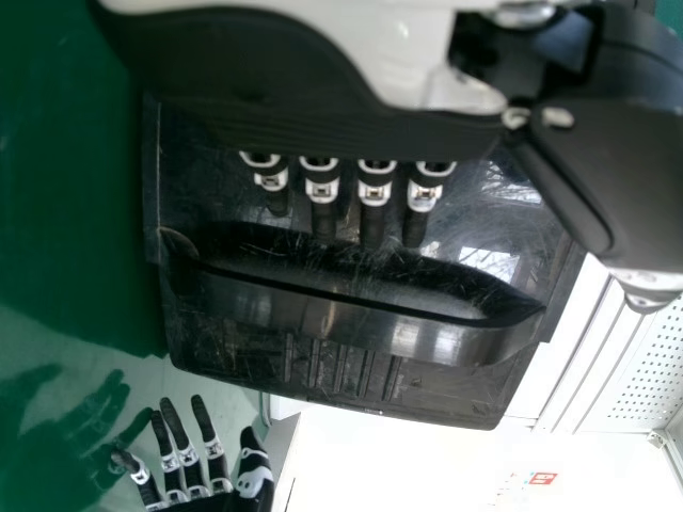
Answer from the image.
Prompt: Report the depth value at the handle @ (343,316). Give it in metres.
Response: 0.206 metres

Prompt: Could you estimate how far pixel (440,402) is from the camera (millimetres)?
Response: 278 millimetres

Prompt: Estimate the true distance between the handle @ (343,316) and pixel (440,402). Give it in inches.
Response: 4.9 inches

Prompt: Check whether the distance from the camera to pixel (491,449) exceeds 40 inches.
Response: No

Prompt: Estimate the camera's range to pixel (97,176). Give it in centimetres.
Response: 19.3 centimetres

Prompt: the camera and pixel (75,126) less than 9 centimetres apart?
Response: No

